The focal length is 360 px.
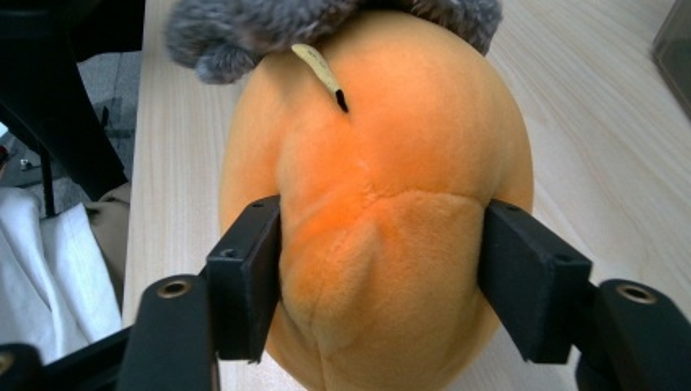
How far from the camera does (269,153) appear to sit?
0.090 m

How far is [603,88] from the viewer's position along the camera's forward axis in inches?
9.15

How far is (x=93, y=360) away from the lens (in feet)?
0.199

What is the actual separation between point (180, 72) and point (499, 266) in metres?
0.288

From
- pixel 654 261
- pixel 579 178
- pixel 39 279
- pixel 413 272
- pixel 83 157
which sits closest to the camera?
pixel 413 272

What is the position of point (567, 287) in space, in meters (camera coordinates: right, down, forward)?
(0.043, 0.018, 0.068)

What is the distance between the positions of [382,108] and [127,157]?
129.4cm

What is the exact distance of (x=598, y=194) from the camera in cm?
18.9

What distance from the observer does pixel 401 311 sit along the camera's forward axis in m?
0.075

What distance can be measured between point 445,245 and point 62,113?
0.413 metres

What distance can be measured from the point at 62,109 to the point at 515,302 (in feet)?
1.394

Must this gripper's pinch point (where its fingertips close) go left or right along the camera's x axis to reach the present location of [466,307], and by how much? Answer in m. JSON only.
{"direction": "right", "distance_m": 0.020}

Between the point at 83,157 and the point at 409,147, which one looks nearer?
the point at 409,147

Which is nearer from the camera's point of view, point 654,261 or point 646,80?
point 654,261

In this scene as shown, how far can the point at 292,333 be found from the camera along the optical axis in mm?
84

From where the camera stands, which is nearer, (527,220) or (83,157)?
(527,220)

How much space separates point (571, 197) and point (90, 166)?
0.469m

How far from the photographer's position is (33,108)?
32.6 cm

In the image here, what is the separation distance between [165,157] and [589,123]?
0.271 m

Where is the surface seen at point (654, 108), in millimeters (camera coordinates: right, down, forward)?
(192, -54, 219)

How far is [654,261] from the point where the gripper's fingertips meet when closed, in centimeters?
15.0

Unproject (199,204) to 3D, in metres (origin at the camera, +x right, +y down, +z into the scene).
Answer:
(-0.086, 0.005, 0.209)

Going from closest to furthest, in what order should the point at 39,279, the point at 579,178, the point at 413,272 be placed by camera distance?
1. the point at 413,272
2. the point at 579,178
3. the point at 39,279

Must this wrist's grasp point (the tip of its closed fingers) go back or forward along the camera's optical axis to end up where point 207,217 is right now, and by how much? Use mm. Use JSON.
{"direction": "forward", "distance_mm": 92}

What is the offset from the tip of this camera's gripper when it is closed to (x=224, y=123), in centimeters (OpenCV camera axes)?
(-9.4, -5.7, 13.5)

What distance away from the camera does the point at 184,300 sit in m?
0.061

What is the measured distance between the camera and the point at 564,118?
0.726 ft
